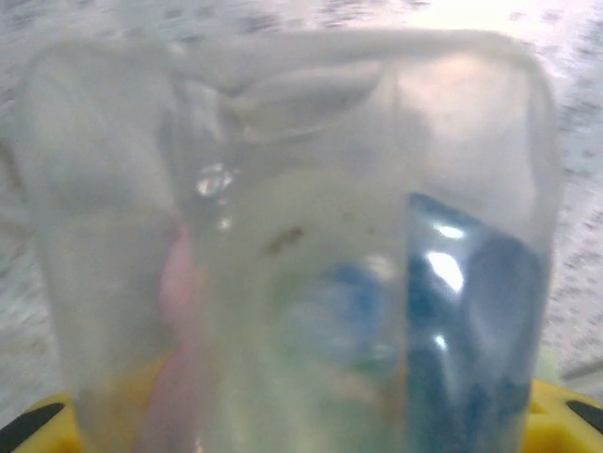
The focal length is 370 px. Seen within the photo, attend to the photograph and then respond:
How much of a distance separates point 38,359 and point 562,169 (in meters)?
0.637

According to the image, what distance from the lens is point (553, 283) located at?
61.8cm

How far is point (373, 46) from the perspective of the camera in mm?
401

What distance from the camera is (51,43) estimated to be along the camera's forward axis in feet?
1.389

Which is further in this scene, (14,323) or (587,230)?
(587,230)

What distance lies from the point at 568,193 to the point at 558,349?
1.403 feet

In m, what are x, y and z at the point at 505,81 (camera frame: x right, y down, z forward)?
(0.235, -0.171, 0.431)

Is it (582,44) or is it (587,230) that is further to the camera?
(587,230)

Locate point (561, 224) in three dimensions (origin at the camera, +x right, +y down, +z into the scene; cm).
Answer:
(37.0, -0.4, 53.1)

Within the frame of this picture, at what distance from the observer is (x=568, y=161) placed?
1.517 ft

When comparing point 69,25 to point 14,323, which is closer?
point 14,323

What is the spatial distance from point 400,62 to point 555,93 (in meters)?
0.176

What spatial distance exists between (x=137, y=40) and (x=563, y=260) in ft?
2.214

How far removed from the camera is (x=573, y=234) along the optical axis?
1.777 feet

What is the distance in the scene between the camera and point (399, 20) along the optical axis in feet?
1.227

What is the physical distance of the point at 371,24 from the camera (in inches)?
14.93

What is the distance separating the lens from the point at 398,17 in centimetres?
37.2
